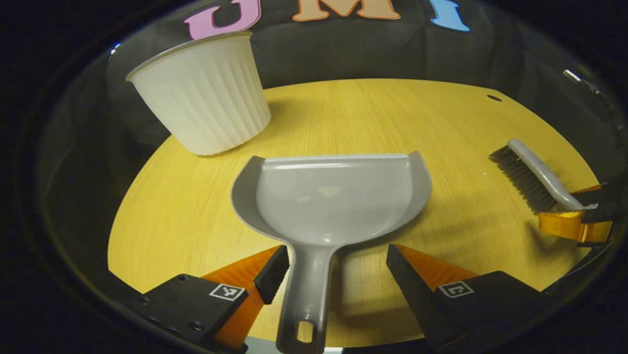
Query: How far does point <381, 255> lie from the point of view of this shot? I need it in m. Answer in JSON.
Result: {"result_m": 0.146}
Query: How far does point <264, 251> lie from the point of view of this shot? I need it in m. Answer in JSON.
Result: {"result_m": 0.124}
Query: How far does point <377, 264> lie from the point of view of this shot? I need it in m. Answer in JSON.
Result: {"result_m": 0.141}
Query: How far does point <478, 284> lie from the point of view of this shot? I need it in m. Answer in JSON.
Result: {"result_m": 0.052}
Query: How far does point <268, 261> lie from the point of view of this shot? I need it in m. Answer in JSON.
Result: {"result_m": 0.111}
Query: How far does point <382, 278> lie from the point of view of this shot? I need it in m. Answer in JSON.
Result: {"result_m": 0.132}
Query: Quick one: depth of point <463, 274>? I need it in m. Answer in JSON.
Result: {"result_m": 0.069}
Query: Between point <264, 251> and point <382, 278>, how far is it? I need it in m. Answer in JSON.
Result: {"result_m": 0.094}
